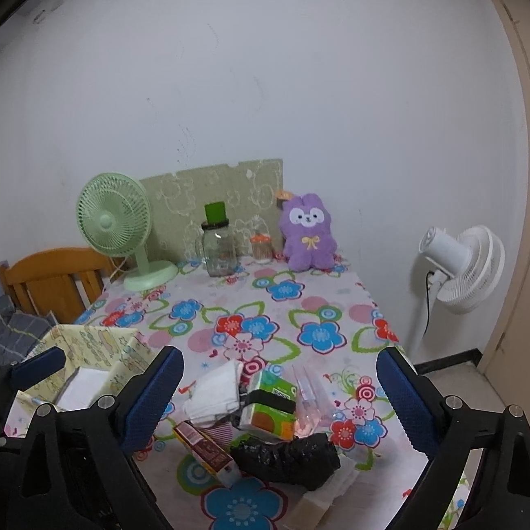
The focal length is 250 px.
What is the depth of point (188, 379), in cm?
33.3
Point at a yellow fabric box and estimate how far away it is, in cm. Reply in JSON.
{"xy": [94, 347], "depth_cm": 29.6}
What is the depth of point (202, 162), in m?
0.64
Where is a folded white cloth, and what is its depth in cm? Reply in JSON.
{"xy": [218, 391], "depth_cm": 25.8}
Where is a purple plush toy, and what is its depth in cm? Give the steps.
Position in the image: (308, 232)
Opposite edges: (283, 236), (330, 230)
Span in pixels = √((330 − 283)² + (236 − 230)²) = 47 px
Physical span ≈ 12.6 cm
Depth = focal length × physical span ÷ span in pixels = 250 × 12.6 ÷ 47 = 67.0 cm
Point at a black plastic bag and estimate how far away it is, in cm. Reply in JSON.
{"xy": [288, 455], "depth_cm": 18.7}
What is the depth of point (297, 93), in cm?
55.8
